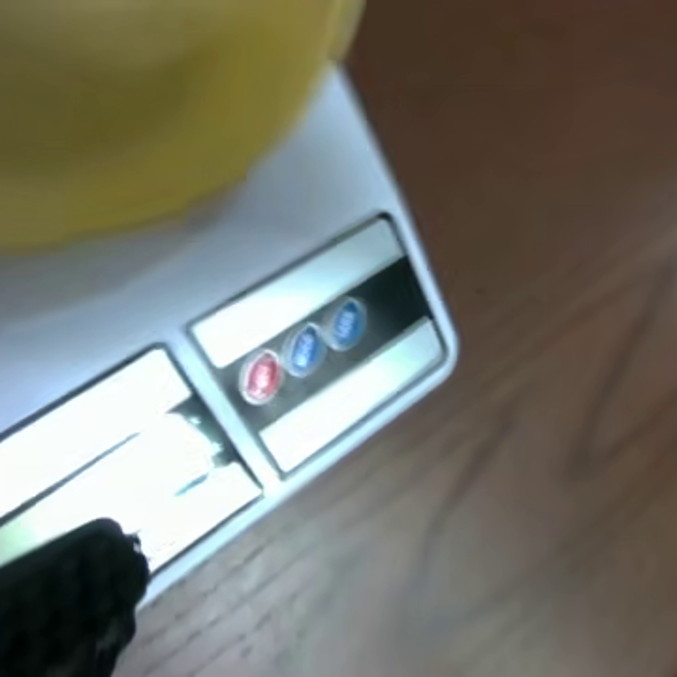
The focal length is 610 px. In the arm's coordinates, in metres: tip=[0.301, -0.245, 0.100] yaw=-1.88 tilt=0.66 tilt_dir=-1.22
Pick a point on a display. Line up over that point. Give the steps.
Display: at (72, 472)
Where the gripper would land: (256, 436)
Error right in the image ≈ -0.045 m
Error up in the image ≈ -0.004 m
Image right, in the arm's axes = (cos(yaw), sin(yaw)) = (cos(-1.88), sin(-1.88)) = (-0.304, -0.953)
Image up, in the arm's axes = (-sin(yaw), cos(yaw)) = (0.953, -0.304)
Move = error right × image right + error up × image up = -0.045 × (-0.304, -0.953) + (-0.004) × (0.953, -0.304) = (0.010, 0.044) m
New position = tip + move = (0.301, -0.245) + (0.010, 0.044) = (0.311, -0.201) m
Length of the move = √(0.010² + 0.044²) = 0.045 m
Lined up before the move (within 0.02 m)? 0.045 ≥ 0.02, so no
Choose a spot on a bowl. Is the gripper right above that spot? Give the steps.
Bowl: at (53, 113)
Where the gripper would land: (256, 436)
Error right in the image ≈ -0.047 m
Error up in the image ≈ 0.075 m
Image right, in the arm's axes = (cos(yaw), sin(yaw)) = (cos(-1.88), sin(-1.88)) = (-0.304, -0.953)
Image up, in the arm's axes = (-sin(yaw), cos(yaw)) = (0.953, -0.304)
Move = error right × image right + error up × image up = -0.047 × (-0.304, -0.953) + 0.075 × (0.953, -0.304) = (0.086, 0.022) m
New position = tip + move = (0.301, -0.245) + (0.086, 0.022) = (0.387, -0.223) m
Length of the move = √(0.086² + 0.022²) = 0.089 m
Lined up (within 0.02 m)? 0.089 ≥ 0.02, so no
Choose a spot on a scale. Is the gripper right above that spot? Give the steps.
Scale: at (324, 188)
Where the gripper would land: (256, 436)
Error right in the image ≈ 0.018 m
Error up in the image ≈ 0.071 m
Image right, in the arm's axes = (cos(yaw), sin(yaw)) = (cos(-1.88), sin(-1.88)) = (-0.304, -0.953)
Image up, in the arm's axes = (-sin(yaw), cos(yaw)) = (0.953, -0.304)
Move = error right × image right + error up × image up = 0.018 × (-0.304, -0.953) + 0.071 × (0.953, -0.304) = (0.062, -0.039) m
New position = tip + move = (0.301, -0.245) + (0.062, -0.039) = (0.363, -0.284) m
Length of the move = √(0.062² + (-0.039)²) = 0.073 m
Lined up (within 0.02 m)? 0.073 ≥ 0.02, so no
